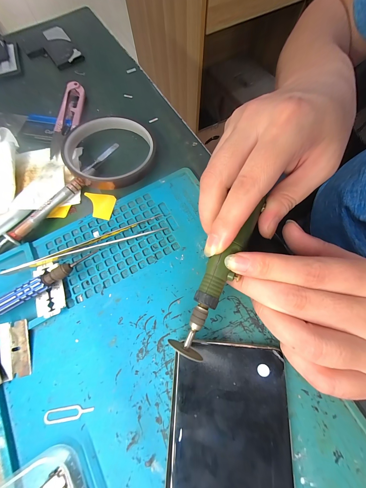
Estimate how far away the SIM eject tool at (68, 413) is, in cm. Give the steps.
Edges: (43, 419), (94, 408)
Real size parallel to the image plane ≈ 3.6 cm
Size in the image = sqrt((94 - 43)^2 + (419 - 408)^2) = 52 px
Focal length ≈ 180 px
Depth = focal length * real size / size in the image = 180 * 3.6 / 52 = 12.5 cm
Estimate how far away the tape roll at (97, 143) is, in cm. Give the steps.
Edges: (60, 153), (155, 153)
Real size parallel to the image plane ≈ 9.2 cm
Size in the image = 155 - 60 = 95 px
Depth = focal length * real size / size in the image = 180 * 9.2 / 95 = 17.4 cm
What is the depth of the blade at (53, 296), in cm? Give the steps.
Edges: (47, 264), (51, 317)
Real size parallel to the image plane ≈ 4.3 cm
Size in the image = sqrt((51 - 47)^2 + (317 - 264)^2) = 53 px
Depth = focal length * real size / size in the image = 180 * 4.3 / 53 = 14.6 cm
